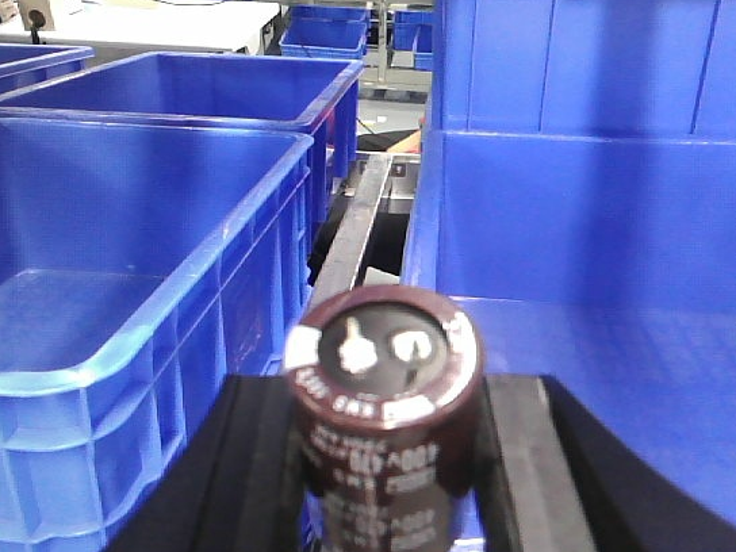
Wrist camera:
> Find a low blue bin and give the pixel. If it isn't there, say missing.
x=117, y=250
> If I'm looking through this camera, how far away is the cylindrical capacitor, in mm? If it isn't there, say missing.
89 mm, roughly.
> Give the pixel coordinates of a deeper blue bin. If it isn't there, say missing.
x=605, y=223
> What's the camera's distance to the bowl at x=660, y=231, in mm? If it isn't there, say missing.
missing
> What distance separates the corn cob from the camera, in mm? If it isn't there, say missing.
missing
